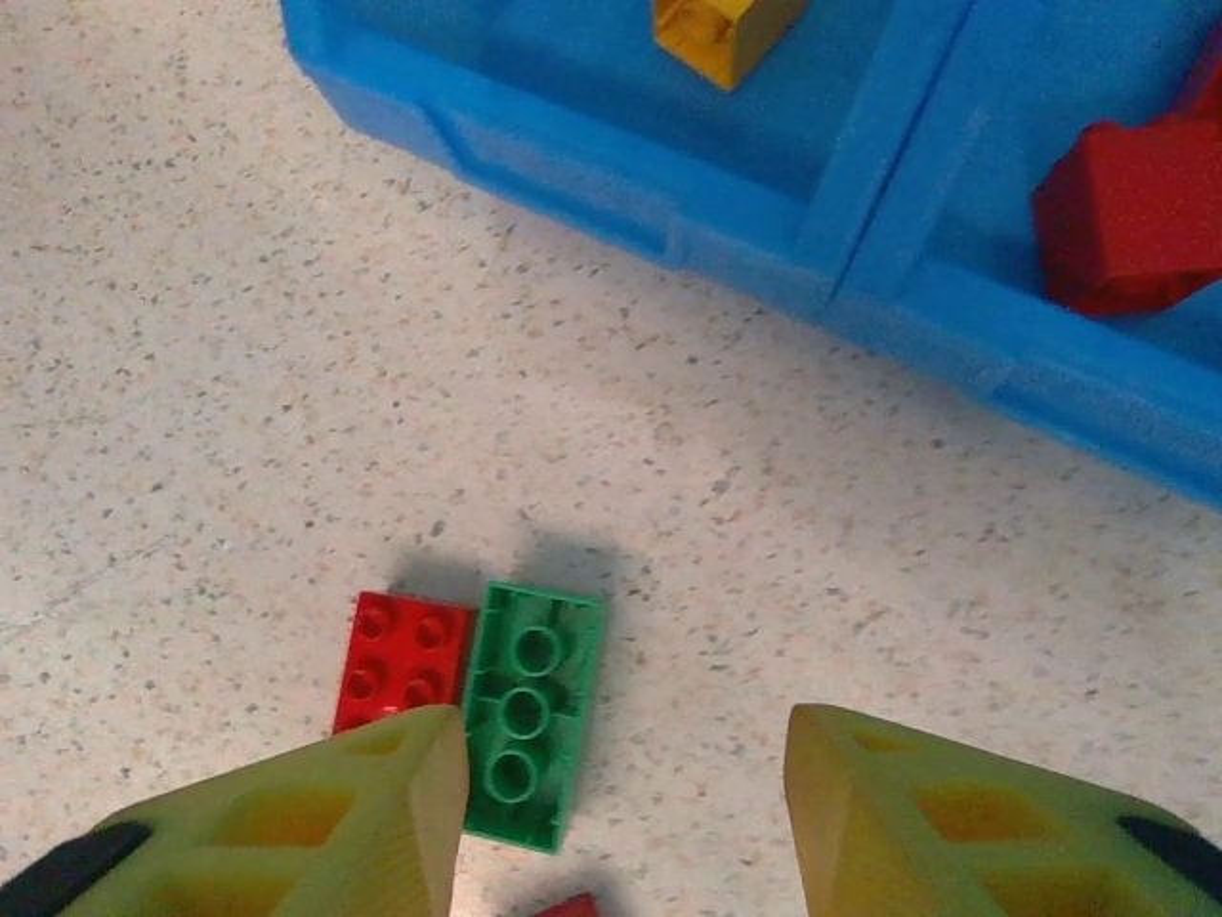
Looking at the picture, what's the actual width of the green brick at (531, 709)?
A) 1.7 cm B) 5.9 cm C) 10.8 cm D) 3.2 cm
D
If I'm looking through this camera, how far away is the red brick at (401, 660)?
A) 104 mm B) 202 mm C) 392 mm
B
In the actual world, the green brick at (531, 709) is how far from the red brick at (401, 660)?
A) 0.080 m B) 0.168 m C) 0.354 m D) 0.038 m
D
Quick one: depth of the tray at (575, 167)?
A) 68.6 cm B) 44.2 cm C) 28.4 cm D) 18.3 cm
D
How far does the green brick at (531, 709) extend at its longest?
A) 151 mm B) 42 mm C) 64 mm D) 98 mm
C
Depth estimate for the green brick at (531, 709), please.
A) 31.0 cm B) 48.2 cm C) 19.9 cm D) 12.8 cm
C
